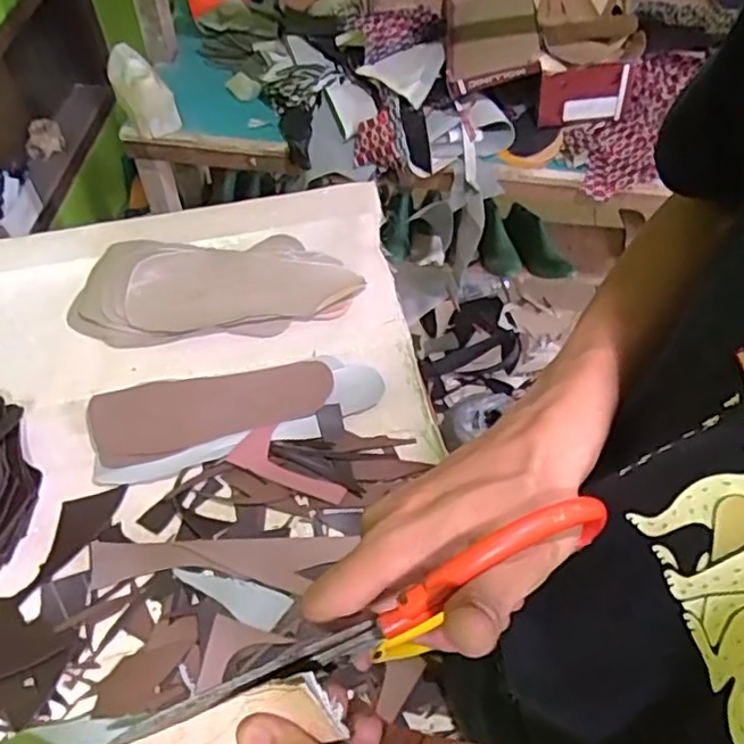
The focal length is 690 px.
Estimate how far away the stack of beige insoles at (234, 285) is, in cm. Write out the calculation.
Edge pixels: (77, 294), (365, 287)
Actual size ≈ 33.4 cm
Size in pixels = √((365 - 77)² + (294 - 287)²) = 288 px
Depth = focal length × actual size / size in pixels = 690 × 33.4 / 288 = 80.0 cm
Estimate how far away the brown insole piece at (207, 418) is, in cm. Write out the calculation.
Edge pixels: (89, 436), (333, 379)
Actual size ≈ 26.6 cm
Size in pixels = √((333 - 89)² + (436 - 379)²) = 251 px
Depth = focal length × actual size / size in pixels = 690 × 26.6 / 251 = 73.1 cm
